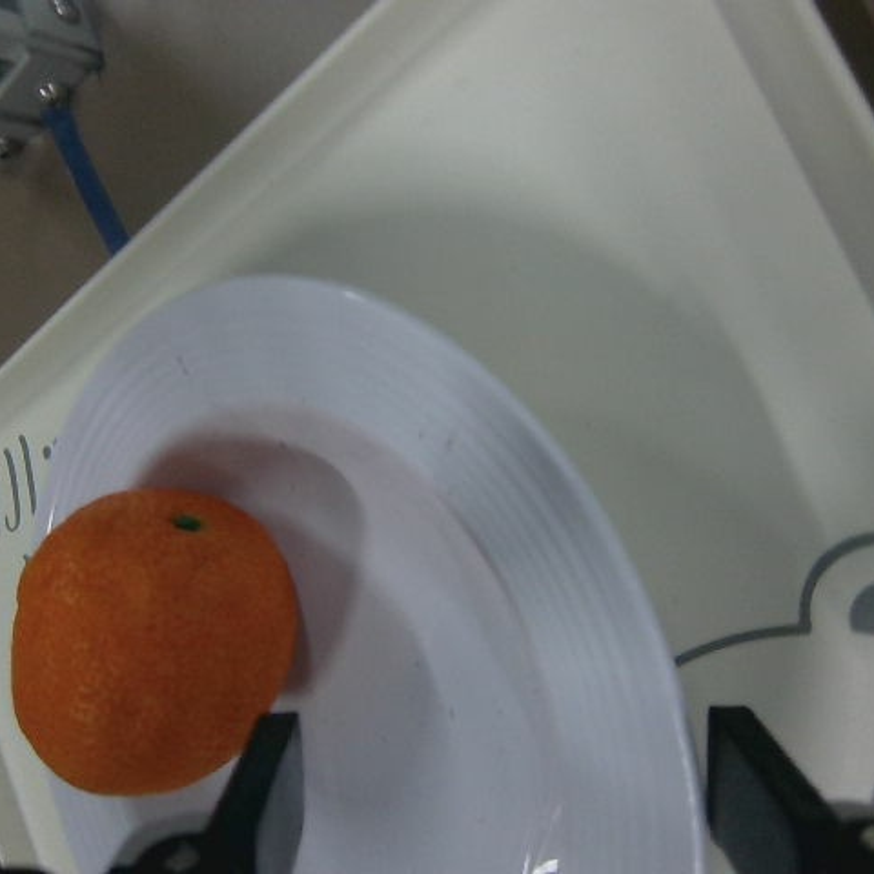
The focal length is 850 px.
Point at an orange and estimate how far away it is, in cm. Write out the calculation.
Position in the image: (155, 627)
Edges: (154, 490), (154, 791)
Apparent span = 791 - 490 = 301 px
True span ~ 7.3 cm
Distance from the camera = focal length * true span / apparent span = 850 * 7.3 / 301 = 20.6 cm
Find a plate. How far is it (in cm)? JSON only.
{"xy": [483, 691], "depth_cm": 21.8}
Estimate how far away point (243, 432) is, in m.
0.221
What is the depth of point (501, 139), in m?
0.201
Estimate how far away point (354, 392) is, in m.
0.196
